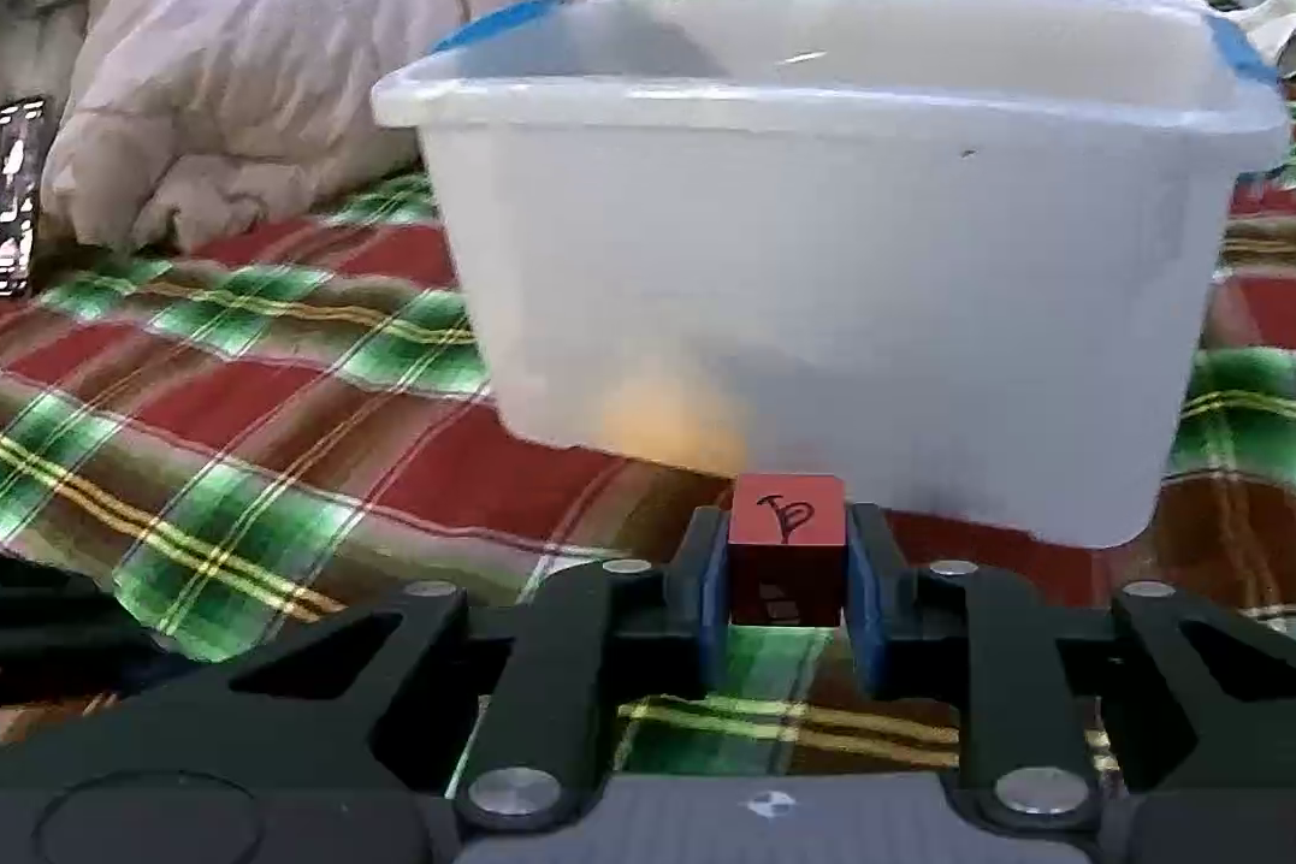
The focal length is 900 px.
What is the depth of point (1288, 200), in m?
0.481
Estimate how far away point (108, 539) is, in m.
0.254
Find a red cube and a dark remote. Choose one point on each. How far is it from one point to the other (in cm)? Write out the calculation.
Red cube: pixel (786, 550), depth: about 12.4 cm
Dark remote: pixel (13, 195), depth: about 48.3 cm
Difference in the image plane: about 58.8 cm
Depth difference = 48.3 - 12.4 = 35.9 cm
Distance = sqrt(difference in the image plane^2 + depth difference^2) = sqrt(58.8^2 + 35.9^2) = 68.9 cm
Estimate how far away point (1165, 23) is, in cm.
29.9
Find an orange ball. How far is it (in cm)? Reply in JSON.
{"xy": [669, 418], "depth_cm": 27.7}
